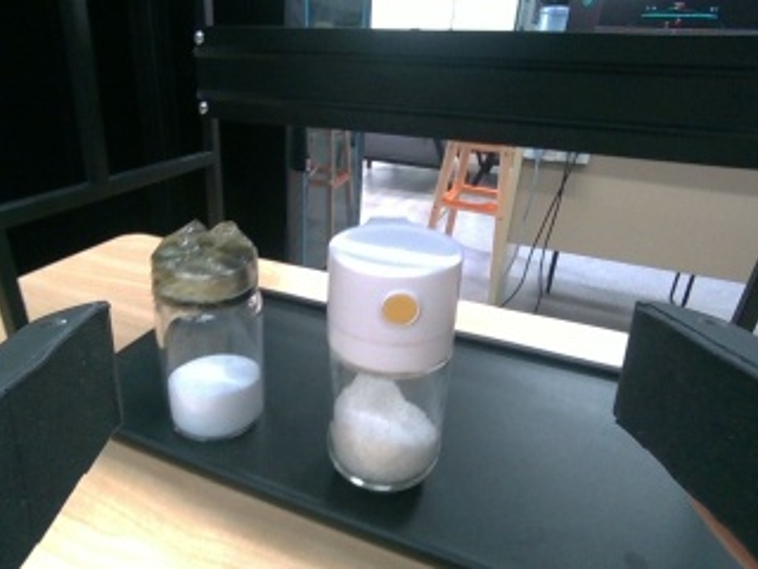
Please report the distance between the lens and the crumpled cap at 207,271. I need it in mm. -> 255 mm.
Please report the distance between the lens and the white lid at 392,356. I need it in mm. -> 219 mm.
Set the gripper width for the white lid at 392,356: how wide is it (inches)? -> I'd say 2.1 in.
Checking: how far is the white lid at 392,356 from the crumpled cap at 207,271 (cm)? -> Somewhere around 10.1 cm.
